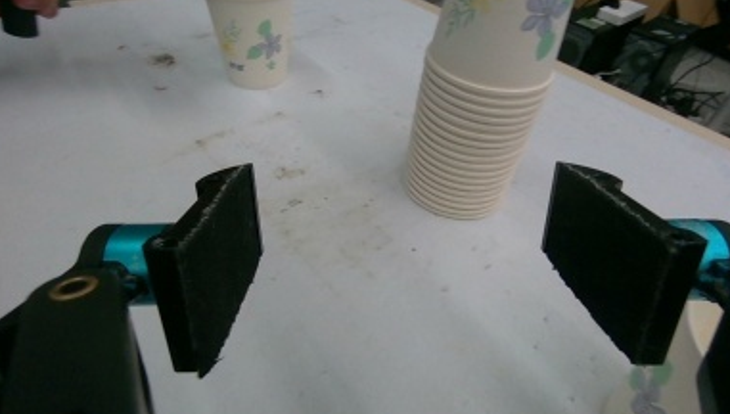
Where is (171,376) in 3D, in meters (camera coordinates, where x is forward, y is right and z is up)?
(0.188, -0.088, -0.077)

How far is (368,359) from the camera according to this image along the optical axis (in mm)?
200

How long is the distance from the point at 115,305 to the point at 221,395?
0.466 feet

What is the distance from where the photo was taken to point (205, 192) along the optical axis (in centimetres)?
9.1

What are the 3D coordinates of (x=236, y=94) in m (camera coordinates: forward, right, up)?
(0.364, -0.111, 0.097)

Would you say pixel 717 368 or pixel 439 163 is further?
pixel 439 163

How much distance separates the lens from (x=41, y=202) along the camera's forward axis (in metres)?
0.258

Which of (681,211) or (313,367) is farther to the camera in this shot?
(681,211)

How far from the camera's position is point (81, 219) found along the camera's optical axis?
9.85 inches

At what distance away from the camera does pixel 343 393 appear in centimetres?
18.7

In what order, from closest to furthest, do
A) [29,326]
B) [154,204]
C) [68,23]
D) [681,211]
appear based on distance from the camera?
[29,326], [154,204], [681,211], [68,23]

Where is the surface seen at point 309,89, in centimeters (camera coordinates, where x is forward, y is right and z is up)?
(38.1, -5.0, 10.7)

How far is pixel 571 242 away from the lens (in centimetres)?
10.0

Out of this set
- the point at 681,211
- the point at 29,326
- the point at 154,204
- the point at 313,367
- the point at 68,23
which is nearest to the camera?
the point at 29,326

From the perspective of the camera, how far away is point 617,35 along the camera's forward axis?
1.443m

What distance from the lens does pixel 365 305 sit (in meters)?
0.221

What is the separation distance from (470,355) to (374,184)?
5.21 inches

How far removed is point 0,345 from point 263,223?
0.196m

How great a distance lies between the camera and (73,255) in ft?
0.758

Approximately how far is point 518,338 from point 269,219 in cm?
15.9

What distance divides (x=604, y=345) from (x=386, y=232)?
0.438ft

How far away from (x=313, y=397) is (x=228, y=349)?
47mm
